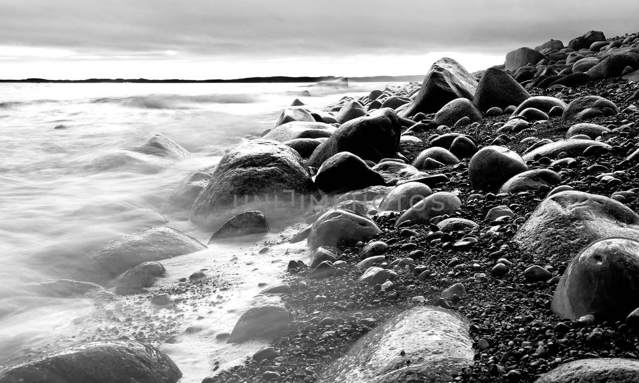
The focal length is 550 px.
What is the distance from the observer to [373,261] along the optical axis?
9.91 ft

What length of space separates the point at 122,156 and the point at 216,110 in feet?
25.6

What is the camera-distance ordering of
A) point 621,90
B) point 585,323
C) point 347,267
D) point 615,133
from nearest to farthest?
point 585,323 < point 347,267 < point 615,133 < point 621,90

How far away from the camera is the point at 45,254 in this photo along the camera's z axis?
4212 millimetres

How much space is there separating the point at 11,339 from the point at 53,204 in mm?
3285

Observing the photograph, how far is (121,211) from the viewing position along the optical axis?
5246 millimetres

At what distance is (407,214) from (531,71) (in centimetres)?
762

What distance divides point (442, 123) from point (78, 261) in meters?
4.45

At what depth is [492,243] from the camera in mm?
2956

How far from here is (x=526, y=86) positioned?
8930 millimetres

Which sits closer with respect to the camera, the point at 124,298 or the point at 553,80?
the point at 124,298

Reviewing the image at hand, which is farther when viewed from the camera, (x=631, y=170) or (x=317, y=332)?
(x=631, y=170)

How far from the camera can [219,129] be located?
11181mm

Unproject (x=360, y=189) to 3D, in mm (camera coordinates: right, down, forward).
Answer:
(341, -19, 4519)

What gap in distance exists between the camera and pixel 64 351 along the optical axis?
7.45 ft

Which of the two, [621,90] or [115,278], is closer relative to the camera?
[115,278]

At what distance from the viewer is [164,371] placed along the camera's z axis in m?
2.30

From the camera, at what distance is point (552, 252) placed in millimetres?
2643

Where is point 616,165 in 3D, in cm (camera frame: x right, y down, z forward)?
(205, -18, 369)

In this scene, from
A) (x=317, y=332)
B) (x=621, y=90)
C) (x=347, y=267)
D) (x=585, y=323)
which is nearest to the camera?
(x=585, y=323)

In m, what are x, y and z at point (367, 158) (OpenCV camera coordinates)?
(0.47, -0.32, 5.38)

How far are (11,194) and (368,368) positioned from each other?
5850mm

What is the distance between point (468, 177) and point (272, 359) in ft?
7.96
